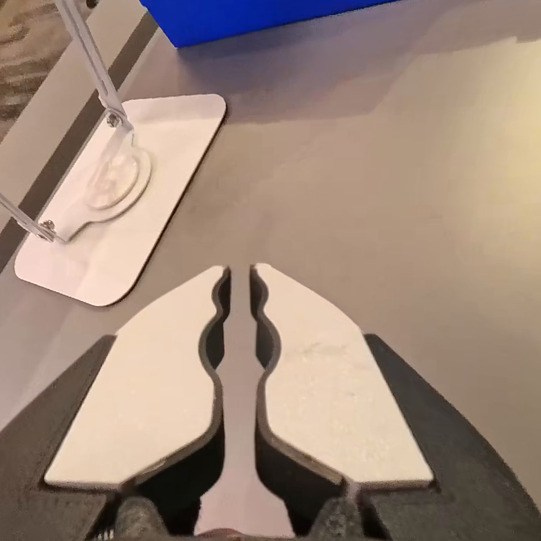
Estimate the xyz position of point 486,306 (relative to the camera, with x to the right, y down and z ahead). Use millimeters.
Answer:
(108, 20, 204)

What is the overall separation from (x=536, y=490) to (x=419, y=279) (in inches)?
4.29

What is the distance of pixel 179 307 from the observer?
0.333ft

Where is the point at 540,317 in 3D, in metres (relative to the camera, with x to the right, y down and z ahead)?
(0.127, 0.024, 0.194)

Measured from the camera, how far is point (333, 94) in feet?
1.063

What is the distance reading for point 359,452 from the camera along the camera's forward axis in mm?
66

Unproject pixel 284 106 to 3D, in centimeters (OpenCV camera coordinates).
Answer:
(0.9, -13.5, 33.8)

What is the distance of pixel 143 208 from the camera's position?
0.334 meters

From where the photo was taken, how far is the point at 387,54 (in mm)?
324

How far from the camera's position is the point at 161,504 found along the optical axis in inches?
2.51

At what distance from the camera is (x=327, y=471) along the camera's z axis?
2.46 inches

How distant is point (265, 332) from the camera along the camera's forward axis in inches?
3.78

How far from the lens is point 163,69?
1.462ft
